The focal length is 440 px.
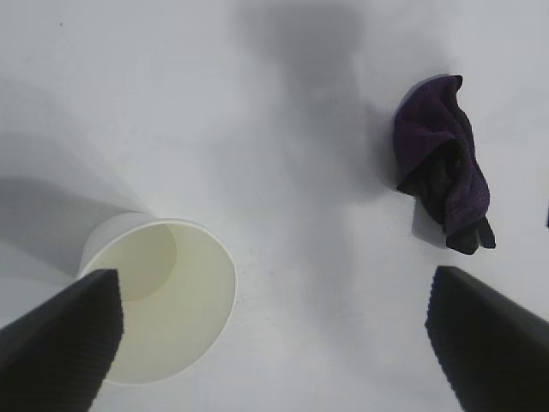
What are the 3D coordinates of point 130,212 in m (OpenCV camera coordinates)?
(-0.084, 0.010, 0.251)

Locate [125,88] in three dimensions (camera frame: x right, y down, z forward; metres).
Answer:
(-0.084, -0.057, 0.242)

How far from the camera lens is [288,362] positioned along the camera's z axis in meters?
0.318

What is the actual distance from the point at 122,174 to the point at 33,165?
1.68 inches

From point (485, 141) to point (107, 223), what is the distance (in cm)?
31.1

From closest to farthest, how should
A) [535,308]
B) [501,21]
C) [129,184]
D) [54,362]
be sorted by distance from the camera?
[54,362], [129,184], [501,21], [535,308]

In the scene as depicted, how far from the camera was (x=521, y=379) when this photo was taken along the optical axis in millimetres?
83

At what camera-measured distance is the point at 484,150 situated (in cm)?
38.2

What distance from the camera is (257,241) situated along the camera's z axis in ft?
0.962

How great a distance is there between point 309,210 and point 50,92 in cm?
17.2

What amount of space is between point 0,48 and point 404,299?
1.050 ft

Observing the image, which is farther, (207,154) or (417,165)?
(417,165)

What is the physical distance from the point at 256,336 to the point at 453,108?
224 millimetres

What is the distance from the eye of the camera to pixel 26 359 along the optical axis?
0.079 m

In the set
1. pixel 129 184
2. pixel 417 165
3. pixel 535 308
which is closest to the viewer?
pixel 129 184

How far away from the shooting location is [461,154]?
1.051 feet

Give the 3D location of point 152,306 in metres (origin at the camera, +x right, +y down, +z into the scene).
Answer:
(-0.069, 0.061, 0.240)

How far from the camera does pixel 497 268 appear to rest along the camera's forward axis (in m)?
0.411

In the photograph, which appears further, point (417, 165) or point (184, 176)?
point (417, 165)

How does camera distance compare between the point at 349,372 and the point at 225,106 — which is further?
the point at 349,372

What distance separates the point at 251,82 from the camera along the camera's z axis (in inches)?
10.87

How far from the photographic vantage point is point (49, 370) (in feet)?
0.287
